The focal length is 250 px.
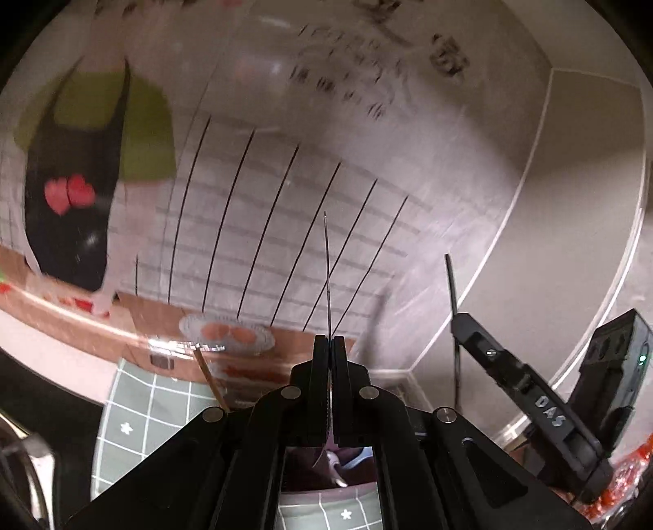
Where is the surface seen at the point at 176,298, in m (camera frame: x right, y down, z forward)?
(-0.160, 0.025, 0.230)

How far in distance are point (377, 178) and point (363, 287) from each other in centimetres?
12.4

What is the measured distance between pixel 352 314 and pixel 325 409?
237 mm

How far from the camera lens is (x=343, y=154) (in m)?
0.205

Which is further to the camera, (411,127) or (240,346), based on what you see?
(240,346)

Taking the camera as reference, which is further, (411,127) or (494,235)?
(494,235)

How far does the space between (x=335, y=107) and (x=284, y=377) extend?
0.320 meters

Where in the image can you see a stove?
(24, 469)

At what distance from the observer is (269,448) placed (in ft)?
0.162

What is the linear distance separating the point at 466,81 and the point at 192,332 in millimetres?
426

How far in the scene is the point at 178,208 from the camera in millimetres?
188

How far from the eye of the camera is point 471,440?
49 millimetres

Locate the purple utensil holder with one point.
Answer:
[326,481]

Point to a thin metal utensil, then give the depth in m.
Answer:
(327,277), 0.261 m

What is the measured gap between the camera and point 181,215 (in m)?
0.192

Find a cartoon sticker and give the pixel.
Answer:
[82, 171]

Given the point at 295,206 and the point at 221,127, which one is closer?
the point at 221,127

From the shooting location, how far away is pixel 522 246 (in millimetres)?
268

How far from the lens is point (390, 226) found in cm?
25.5

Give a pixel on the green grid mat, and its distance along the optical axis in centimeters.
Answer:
[139, 412], 19.3 centimeters

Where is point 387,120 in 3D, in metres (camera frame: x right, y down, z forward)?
(0.056, -0.144, 0.195)

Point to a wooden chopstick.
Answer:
(210, 381)

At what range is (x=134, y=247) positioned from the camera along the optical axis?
0.623ft
